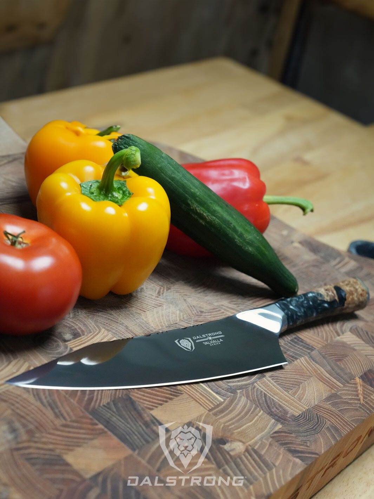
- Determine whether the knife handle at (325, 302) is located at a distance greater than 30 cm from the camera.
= yes
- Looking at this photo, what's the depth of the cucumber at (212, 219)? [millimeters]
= 758
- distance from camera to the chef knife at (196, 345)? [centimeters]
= 68.1
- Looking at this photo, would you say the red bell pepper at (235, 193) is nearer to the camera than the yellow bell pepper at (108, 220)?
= no
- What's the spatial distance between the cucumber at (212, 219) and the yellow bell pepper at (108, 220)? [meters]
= 0.118
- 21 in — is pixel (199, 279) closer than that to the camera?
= no
